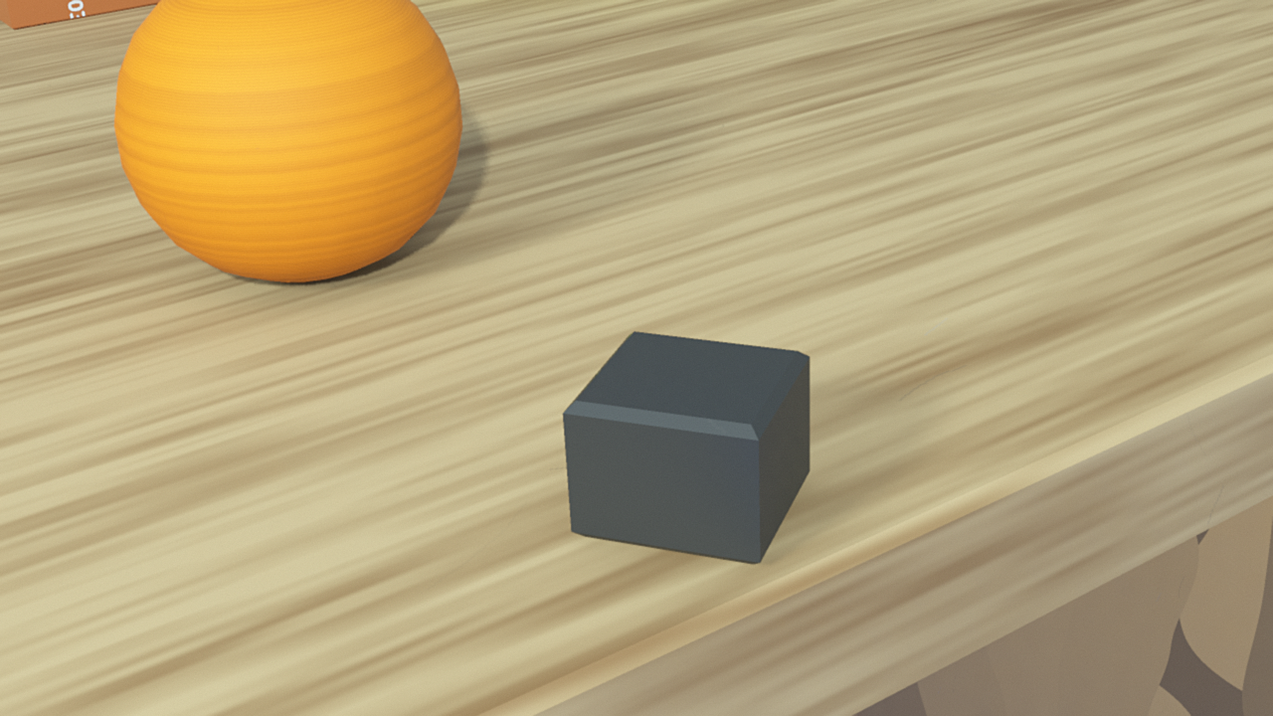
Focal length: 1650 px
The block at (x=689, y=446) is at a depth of 8.7 in.
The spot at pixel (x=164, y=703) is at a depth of 8.1 in.
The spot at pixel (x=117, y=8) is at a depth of 20.9 in.
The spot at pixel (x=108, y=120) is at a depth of 16.8 in.
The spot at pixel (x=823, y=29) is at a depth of 18.7 in.
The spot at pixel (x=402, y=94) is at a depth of 11.8 in.
